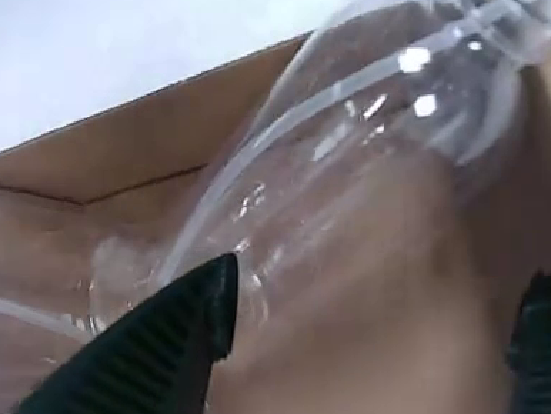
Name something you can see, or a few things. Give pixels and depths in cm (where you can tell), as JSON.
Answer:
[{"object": "clear bottle", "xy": [384, 107]}, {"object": "box", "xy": [97, 149], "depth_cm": 18.0}]

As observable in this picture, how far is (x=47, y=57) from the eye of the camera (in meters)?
0.25

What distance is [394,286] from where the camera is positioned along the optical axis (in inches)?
6.88

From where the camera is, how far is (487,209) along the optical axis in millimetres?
167

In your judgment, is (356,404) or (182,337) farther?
(356,404)

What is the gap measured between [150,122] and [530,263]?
0.10m

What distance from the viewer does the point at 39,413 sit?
9.1cm

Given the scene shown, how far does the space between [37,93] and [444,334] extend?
0.584 ft

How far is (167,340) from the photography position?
11.1cm

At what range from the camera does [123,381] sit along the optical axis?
0.10 metres

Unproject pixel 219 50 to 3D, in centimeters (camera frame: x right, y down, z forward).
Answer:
(-1.9, -5.2, 21.5)

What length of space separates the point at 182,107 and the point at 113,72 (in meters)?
0.08

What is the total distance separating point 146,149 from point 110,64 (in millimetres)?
68

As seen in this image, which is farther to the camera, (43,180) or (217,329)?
(43,180)

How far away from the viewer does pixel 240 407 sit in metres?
0.19

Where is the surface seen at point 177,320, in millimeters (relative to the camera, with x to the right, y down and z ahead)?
(-18, 20, 116)

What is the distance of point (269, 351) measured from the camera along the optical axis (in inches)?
7.35
